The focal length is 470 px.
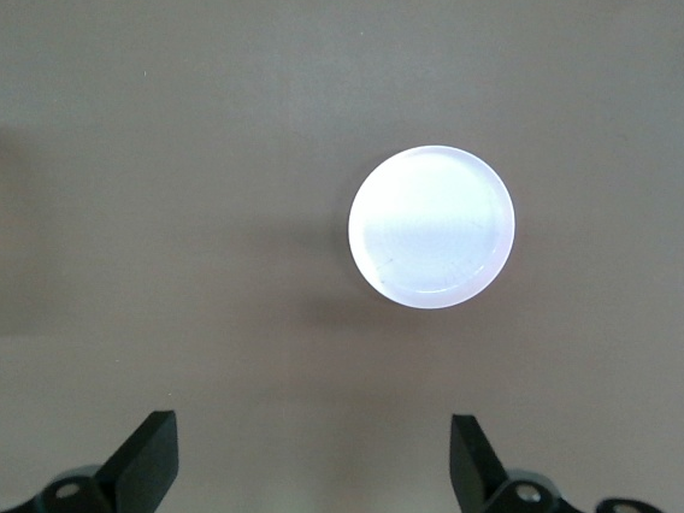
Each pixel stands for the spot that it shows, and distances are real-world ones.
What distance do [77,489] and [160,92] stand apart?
1.604 feet

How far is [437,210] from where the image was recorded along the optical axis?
20.51 inches

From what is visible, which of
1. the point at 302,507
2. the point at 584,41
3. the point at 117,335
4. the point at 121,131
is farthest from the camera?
the point at 302,507

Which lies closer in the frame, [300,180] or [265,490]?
[300,180]

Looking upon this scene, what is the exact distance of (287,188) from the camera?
53.0cm

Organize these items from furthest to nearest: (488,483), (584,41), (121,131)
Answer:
(121,131), (584,41), (488,483)

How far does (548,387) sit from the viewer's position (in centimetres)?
56.7

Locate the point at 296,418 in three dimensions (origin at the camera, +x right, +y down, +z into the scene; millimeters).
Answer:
(-57, 204, 589)

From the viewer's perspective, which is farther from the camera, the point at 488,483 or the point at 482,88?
the point at 482,88

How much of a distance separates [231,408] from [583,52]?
0.58 m

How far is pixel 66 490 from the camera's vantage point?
0.353ft

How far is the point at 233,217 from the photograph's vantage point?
54.0 cm

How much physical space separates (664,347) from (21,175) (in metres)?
0.79

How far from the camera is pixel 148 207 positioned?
54.1cm

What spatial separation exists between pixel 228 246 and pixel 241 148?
11.3cm

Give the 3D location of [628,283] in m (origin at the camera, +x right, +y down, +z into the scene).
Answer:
(0.335, 0.032, 0.536)

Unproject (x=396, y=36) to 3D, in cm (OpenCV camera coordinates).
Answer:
(5.8, -23.3, 49.0)

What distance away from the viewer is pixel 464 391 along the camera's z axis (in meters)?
0.57

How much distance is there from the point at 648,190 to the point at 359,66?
35.0 centimetres

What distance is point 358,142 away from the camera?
0.52m

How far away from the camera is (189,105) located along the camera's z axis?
514 millimetres

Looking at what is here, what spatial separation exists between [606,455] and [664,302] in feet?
0.68

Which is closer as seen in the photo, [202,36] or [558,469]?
[202,36]
